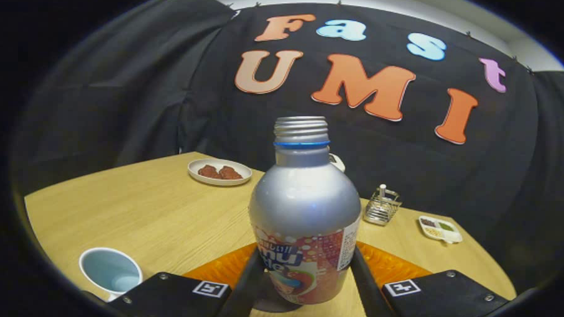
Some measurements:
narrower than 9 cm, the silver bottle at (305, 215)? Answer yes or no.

Yes

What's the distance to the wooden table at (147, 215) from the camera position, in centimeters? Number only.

31.7

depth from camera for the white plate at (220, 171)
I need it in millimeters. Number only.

674

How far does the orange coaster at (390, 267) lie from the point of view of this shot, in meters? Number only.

0.100

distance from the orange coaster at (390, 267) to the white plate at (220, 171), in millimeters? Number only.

674

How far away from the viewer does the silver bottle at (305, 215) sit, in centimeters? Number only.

9.6

